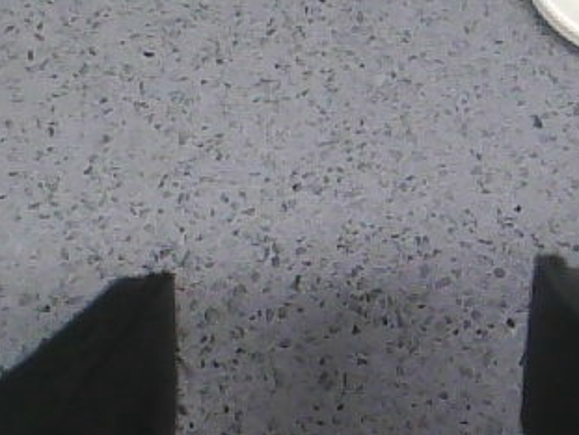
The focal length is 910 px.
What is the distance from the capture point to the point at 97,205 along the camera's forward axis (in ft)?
0.812

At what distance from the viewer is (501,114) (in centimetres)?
25.6

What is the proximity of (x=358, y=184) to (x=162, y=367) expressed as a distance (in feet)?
0.464

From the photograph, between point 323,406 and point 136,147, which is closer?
point 323,406

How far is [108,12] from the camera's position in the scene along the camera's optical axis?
0.876 ft

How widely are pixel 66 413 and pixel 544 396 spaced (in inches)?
2.25

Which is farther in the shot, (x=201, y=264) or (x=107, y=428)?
(x=201, y=264)

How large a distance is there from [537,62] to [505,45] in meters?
0.011

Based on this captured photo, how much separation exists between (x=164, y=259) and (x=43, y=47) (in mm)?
73

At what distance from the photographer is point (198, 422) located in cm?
22.9

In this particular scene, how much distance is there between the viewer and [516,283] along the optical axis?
24.0 centimetres

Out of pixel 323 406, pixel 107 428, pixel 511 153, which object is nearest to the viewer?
pixel 107 428

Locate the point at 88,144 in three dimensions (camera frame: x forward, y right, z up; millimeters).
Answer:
(253, -55, 20)

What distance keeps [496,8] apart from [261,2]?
0.071 m

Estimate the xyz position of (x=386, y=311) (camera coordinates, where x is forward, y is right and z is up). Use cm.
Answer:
(23.8, 2.5, -2.4)

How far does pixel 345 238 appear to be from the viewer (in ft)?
0.802

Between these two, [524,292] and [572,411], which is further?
[524,292]

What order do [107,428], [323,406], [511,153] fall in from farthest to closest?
[511,153]
[323,406]
[107,428]

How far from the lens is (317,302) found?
0.783ft

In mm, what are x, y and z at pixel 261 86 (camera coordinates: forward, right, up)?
(259, -8, 37)

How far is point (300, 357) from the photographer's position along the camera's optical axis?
0.769 feet

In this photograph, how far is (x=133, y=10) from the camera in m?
0.267

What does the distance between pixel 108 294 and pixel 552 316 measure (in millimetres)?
53
